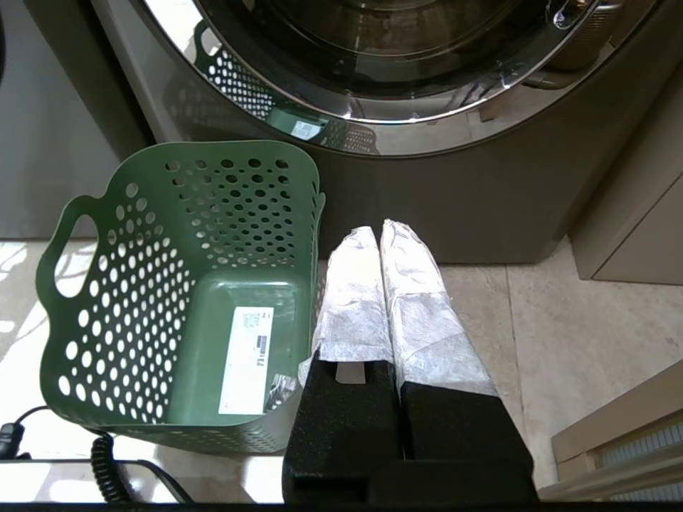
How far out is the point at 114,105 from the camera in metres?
0.663

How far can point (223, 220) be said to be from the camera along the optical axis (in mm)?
746

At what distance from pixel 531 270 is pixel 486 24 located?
1.556 feet

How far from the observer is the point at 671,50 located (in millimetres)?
488

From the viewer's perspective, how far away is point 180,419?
723 mm

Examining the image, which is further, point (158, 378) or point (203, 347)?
point (203, 347)

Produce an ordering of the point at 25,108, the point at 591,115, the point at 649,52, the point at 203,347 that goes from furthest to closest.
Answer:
1. the point at 203,347
2. the point at 25,108
3. the point at 591,115
4. the point at 649,52

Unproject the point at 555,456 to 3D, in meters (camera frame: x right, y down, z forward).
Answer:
(0.316, 0.297, 0.676)

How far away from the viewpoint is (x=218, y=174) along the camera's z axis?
0.672m

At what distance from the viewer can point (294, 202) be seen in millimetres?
706

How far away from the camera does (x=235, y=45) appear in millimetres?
506

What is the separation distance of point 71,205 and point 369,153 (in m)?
0.363

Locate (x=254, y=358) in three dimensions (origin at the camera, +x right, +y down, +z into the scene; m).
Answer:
(-0.146, 0.172, 0.777)

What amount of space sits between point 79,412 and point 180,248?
0.327 meters

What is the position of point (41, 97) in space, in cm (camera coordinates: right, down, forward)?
(-41.4, -22.0, 63.1)

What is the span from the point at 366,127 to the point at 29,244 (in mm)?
761

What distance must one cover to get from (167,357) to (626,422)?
0.633m

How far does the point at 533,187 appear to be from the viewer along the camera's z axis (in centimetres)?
67.0

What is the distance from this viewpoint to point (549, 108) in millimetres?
538

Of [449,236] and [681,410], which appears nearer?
[681,410]

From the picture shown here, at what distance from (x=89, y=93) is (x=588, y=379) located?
2.869 ft

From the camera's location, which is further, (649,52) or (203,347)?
(203,347)

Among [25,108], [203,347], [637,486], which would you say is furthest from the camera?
[203,347]
